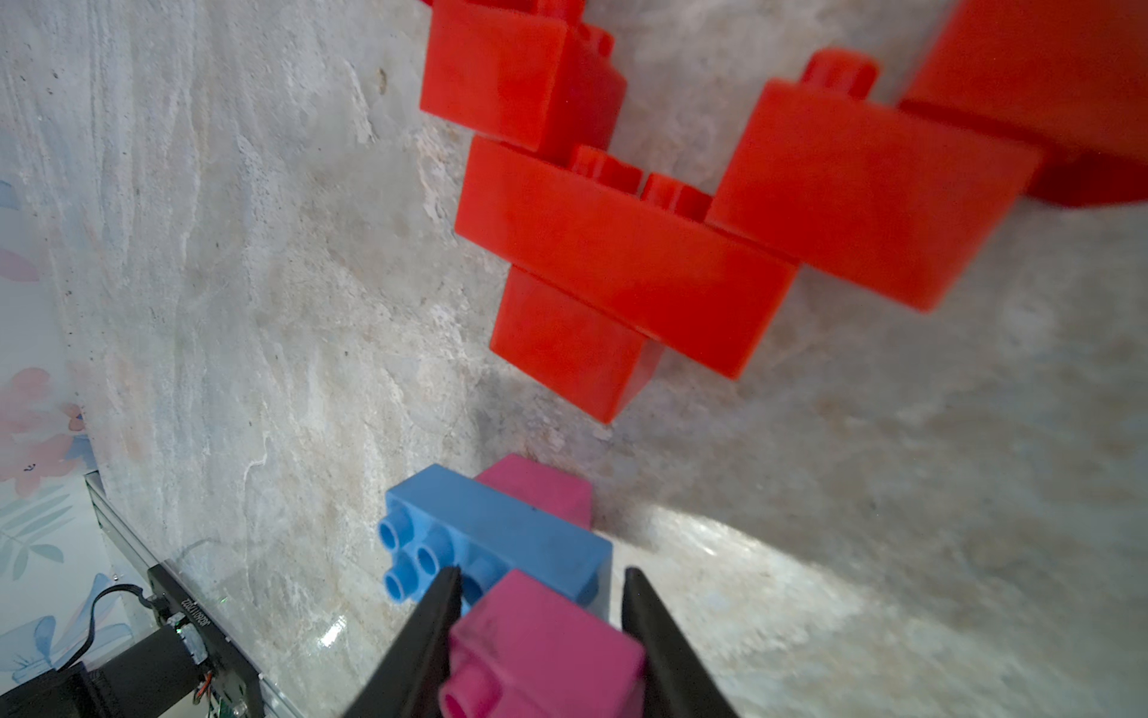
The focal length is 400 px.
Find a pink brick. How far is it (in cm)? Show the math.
Location: (540, 659)
Opposite edges: (449, 644), (640, 644)
Apparent size = 640 - 449 = 191 px
Actual size ≈ 3.5 cm
Distance = focal length * actual size / apparent size = 400 * 3.5 / 191 = 7.3 cm
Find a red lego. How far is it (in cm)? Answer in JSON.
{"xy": [520, 78], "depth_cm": 7.4}
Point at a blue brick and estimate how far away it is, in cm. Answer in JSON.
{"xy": [452, 522], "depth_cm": 10.3}
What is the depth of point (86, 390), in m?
0.408
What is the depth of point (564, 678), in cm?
6.8
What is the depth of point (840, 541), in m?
0.093
